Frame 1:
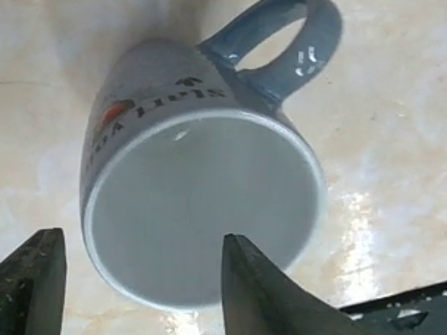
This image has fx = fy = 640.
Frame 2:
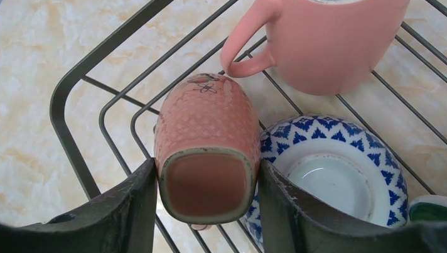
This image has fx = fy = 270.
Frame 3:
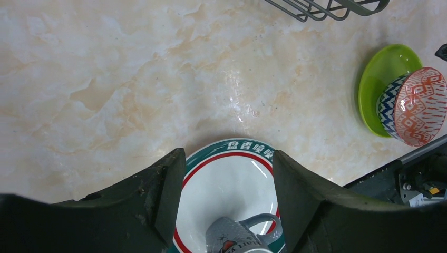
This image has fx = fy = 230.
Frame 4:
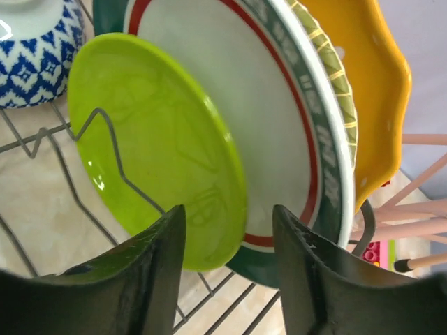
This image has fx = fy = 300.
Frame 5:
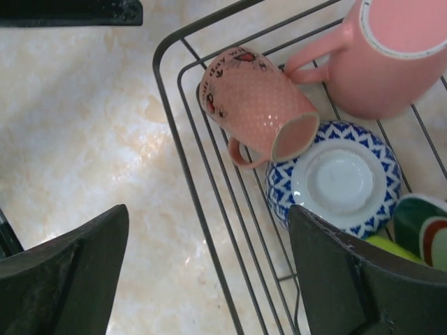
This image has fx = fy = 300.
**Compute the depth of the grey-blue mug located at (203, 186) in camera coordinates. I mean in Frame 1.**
About 0.229 meters.

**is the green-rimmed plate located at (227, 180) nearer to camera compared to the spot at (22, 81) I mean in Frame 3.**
Nope.

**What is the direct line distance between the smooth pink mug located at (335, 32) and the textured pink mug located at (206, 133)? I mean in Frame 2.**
About 0.077 meters.

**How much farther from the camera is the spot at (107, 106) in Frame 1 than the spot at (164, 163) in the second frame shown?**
0.064 meters.

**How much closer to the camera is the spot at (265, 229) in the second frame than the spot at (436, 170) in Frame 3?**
0.297 meters.

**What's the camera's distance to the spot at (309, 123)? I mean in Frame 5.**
About 0.215 meters.

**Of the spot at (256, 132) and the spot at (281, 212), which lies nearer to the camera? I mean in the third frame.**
The spot at (281, 212).

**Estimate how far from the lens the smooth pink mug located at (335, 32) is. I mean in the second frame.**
About 0.129 meters.

